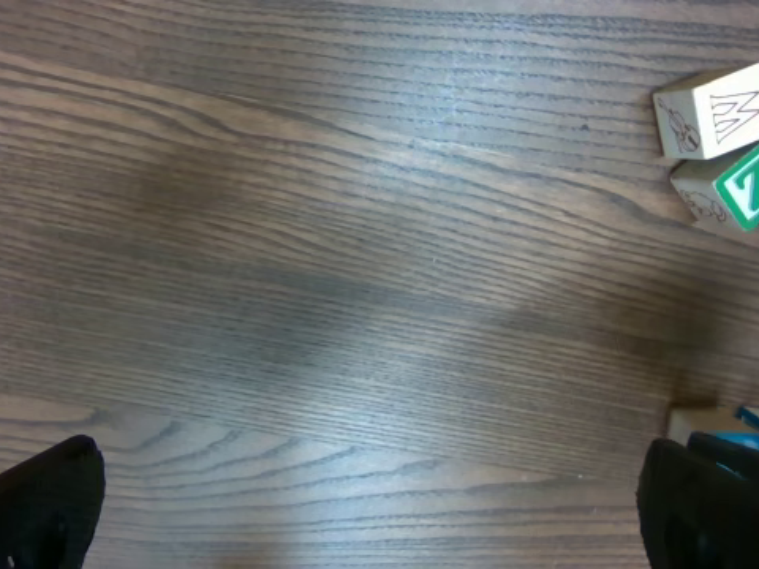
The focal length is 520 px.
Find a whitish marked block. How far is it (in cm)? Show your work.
Location: (712, 109)
Opposite edges: (705, 72), (721, 153)
Span in the image = √((721 − 705)² + (153 − 72)²) = 83 px
Real span ≈ 3.4 cm
Depth = focal length × real span ÷ span in the image = 520 × 3.4 ÷ 83 = 21.3 cm
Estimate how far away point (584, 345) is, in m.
0.27
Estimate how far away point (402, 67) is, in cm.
22.3
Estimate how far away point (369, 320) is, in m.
0.26
